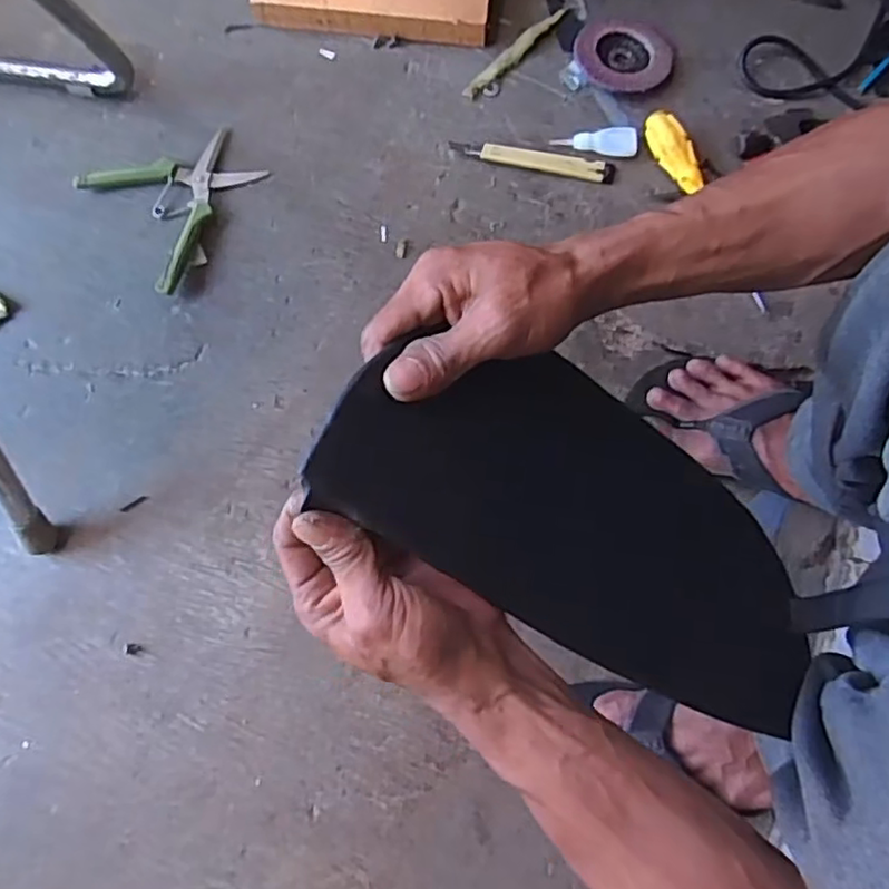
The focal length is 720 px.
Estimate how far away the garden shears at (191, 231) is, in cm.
69.7
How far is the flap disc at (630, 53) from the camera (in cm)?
72.3
